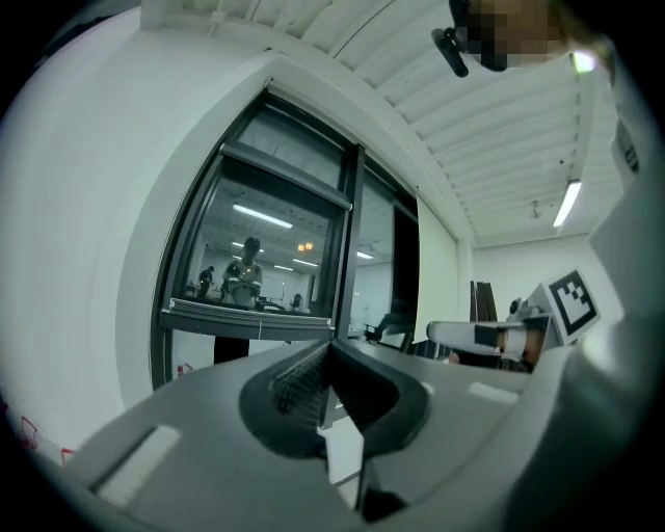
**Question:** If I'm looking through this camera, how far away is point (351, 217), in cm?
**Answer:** around 90.8 cm

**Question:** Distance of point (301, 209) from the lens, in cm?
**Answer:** around 84.1 cm

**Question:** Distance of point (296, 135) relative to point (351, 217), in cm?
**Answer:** around 71.0 cm

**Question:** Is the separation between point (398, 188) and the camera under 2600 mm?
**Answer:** yes

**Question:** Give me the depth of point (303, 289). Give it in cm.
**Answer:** around 79.7 cm

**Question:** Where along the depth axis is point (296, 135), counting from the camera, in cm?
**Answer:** around 89.2 cm

